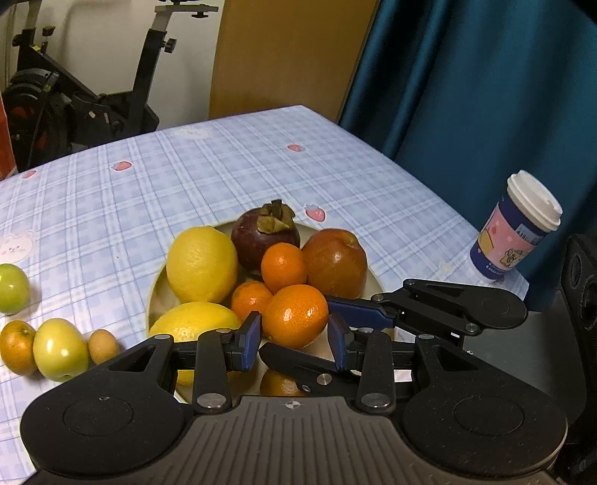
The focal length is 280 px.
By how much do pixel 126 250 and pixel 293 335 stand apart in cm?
18.9

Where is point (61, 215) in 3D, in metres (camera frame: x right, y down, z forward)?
(-0.269, -0.043, 0.235)

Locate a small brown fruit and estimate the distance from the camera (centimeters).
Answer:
[103,345], 15.1 centimeters

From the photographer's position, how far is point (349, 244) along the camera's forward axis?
211 millimetres

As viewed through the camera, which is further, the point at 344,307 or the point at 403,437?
the point at 344,307

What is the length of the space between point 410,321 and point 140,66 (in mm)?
983

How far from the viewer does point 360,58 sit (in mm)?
496

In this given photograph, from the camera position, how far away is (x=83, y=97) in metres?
0.620

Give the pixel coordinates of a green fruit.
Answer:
[13,287]

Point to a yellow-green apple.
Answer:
(60, 349)

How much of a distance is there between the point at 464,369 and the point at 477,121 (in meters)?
0.461

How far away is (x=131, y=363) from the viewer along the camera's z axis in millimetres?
73

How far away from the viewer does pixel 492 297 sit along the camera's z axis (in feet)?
0.445

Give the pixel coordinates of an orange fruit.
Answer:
(17, 347)

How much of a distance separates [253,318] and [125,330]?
130 mm

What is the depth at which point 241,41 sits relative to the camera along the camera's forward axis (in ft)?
1.445

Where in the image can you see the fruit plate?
(371, 279)

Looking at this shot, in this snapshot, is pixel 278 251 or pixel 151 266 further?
pixel 151 266

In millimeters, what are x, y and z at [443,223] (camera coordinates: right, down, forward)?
(228, -45, 383)

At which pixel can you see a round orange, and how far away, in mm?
[295,315], 141 mm

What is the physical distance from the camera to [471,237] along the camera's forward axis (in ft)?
1.247

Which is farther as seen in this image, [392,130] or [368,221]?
[392,130]

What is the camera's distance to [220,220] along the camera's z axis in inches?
11.15
